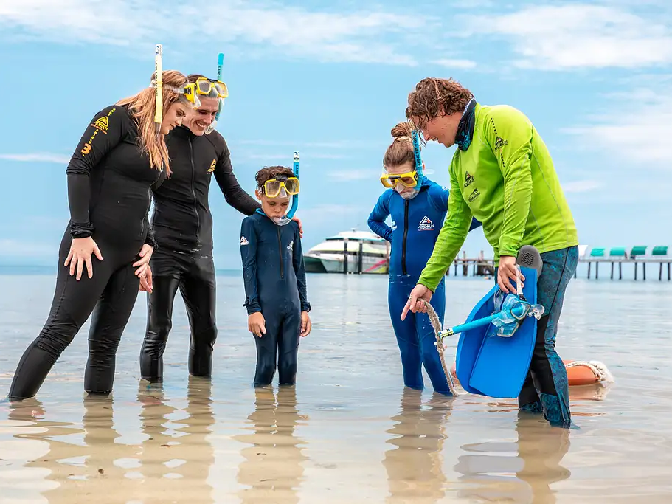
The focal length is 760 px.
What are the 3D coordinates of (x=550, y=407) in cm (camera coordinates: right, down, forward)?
(115, 84, 409)

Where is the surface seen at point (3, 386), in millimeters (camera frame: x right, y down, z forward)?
(-2327, 940, 5400)

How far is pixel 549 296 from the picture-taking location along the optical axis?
3.90 m

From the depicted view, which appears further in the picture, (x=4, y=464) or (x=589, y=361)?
(x=589, y=361)

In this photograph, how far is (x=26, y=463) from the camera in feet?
10.7

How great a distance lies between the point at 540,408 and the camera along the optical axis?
448cm

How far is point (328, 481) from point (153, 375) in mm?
2973

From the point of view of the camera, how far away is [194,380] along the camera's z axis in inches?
232

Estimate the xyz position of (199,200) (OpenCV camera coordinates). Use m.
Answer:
(-0.98, -0.37, 5.53)

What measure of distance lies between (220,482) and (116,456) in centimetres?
63

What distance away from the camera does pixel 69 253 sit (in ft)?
14.2

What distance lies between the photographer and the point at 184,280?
221 inches

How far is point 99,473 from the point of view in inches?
122

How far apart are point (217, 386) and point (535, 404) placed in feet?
7.75

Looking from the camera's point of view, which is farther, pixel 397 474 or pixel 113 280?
pixel 113 280

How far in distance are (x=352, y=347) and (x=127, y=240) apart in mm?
4679

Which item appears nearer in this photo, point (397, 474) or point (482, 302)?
point (397, 474)

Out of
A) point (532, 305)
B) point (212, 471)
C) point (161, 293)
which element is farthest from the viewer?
point (161, 293)

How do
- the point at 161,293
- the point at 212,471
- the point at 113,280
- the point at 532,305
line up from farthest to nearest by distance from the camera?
the point at 161,293 → the point at 113,280 → the point at 532,305 → the point at 212,471

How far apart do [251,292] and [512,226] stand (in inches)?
89.0

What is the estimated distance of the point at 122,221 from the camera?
4.48 m

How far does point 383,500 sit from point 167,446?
125 centimetres

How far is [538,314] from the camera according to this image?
382cm
